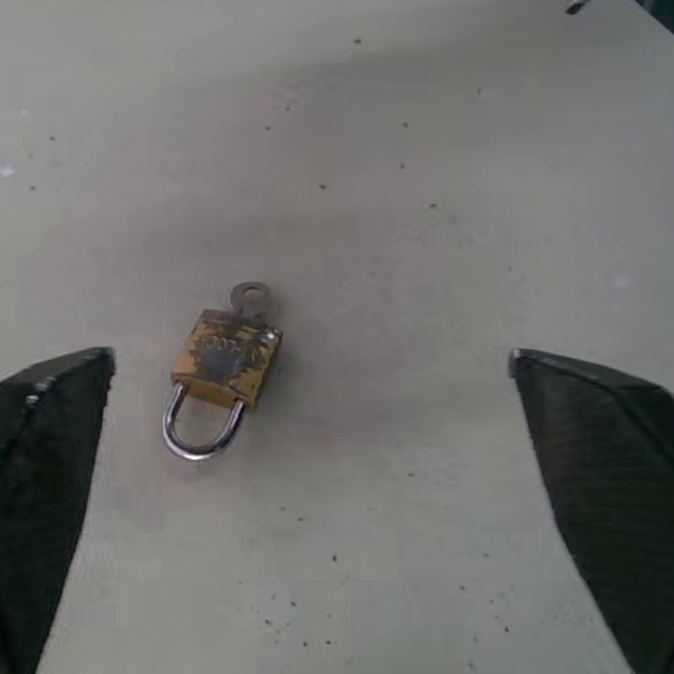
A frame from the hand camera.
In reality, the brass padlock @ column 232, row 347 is 2.2 centimetres wide.
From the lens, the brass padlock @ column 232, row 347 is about 14.8 centimetres away.
